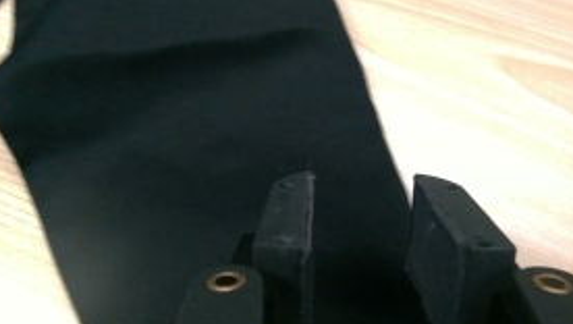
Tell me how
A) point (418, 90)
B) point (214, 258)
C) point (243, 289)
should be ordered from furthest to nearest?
point (418, 90), point (214, 258), point (243, 289)

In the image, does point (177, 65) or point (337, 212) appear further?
point (177, 65)

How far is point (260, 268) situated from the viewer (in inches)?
2.84

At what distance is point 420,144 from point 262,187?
0.171ft

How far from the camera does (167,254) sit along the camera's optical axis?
13.1cm

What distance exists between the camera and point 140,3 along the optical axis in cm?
17.0

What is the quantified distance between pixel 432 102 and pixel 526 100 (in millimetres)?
32

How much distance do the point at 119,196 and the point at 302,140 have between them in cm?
5.8

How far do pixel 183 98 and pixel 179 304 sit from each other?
65 mm

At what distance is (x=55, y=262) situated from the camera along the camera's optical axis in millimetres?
132

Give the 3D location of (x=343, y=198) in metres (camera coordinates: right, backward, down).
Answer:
(0.017, -0.135, 0.011)

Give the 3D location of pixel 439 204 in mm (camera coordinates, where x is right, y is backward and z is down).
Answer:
(29, -82, 8)

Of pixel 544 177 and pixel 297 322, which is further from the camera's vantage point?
pixel 544 177

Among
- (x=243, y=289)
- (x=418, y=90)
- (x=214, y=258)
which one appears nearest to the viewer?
(x=243, y=289)

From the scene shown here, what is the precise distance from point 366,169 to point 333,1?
6.8 cm

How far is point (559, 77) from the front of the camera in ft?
0.493

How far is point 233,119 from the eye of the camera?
0.147 m

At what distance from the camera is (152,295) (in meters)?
0.126

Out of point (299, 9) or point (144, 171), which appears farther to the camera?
point (299, 9)

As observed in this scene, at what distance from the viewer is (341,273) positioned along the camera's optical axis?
124 millimetres

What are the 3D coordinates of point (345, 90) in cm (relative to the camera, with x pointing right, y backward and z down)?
(2.0, -15.1, -2.4)

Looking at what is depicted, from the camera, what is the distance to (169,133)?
0.147 meters

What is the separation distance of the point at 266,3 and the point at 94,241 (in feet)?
0.329
